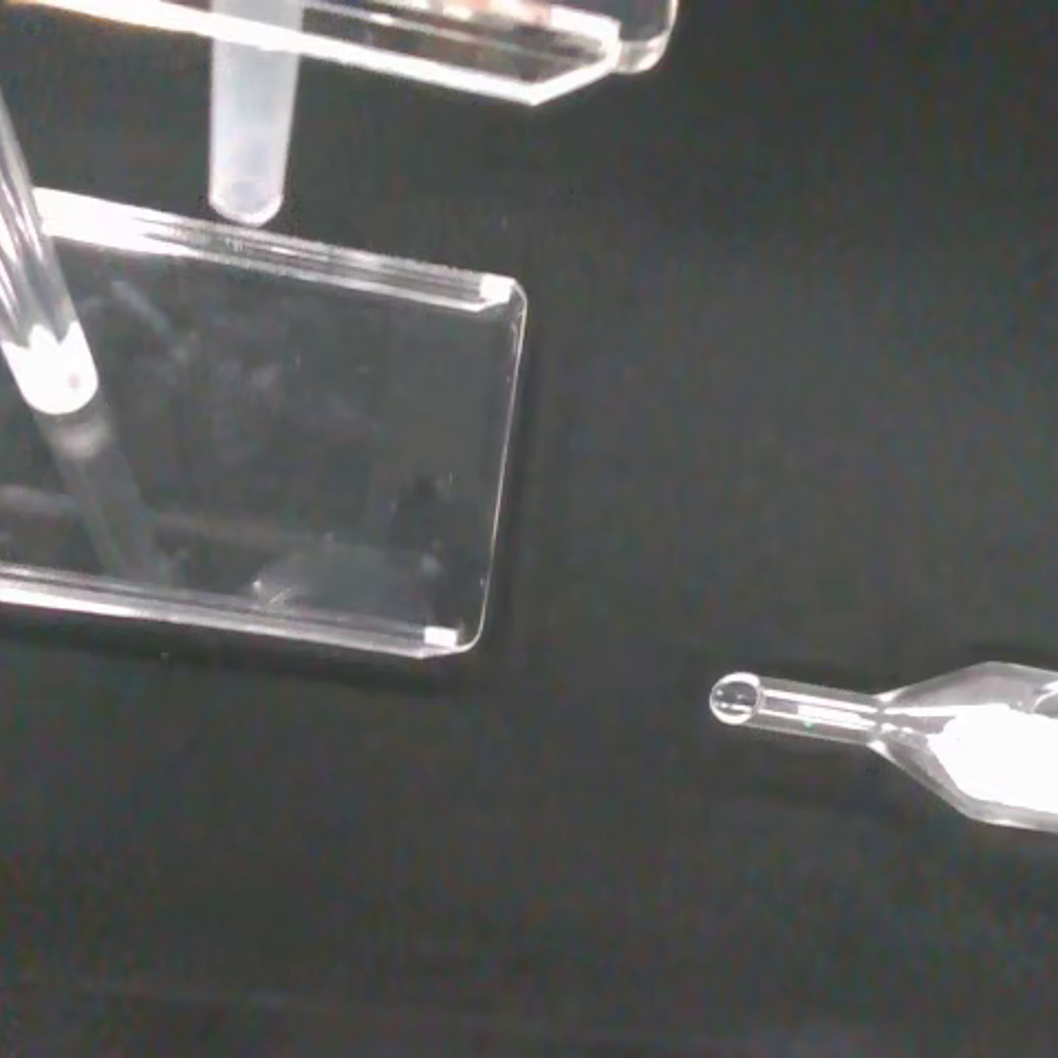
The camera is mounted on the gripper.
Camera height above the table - 29.3 centimetres
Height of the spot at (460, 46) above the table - 17.7 centimetres
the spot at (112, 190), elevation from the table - 0.0 centimetres
